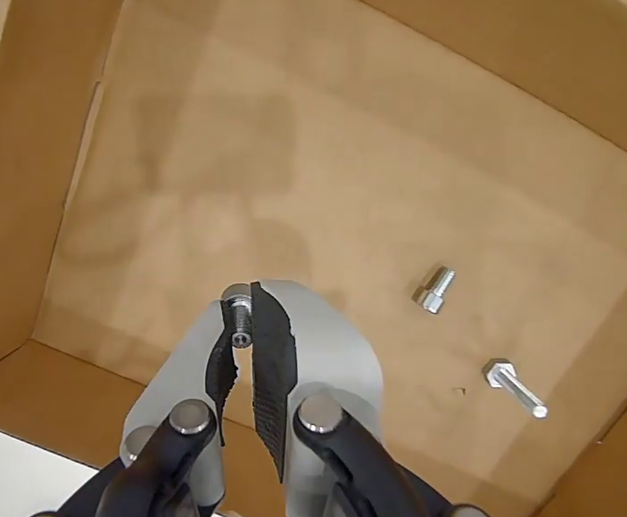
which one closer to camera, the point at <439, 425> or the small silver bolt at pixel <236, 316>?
small silver bolt at pixel <236, 316>

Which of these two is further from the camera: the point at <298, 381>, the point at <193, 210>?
point at <193, 210>

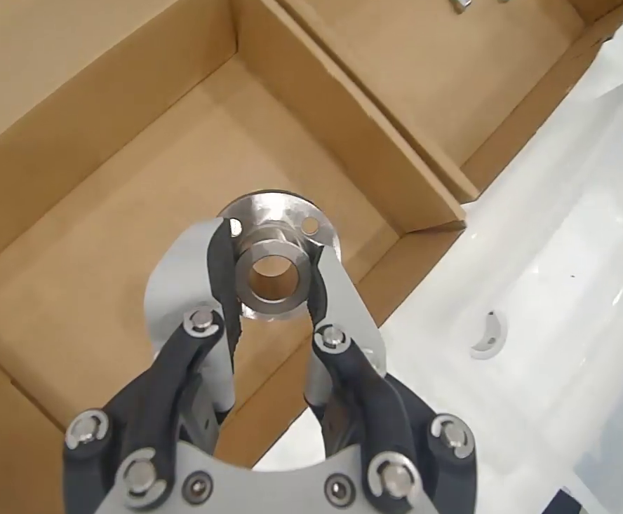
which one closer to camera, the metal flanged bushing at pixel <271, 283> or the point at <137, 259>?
metal flanged bushing at pixel <271, 283>

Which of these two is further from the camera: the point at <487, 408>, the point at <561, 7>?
point at <561, 7>

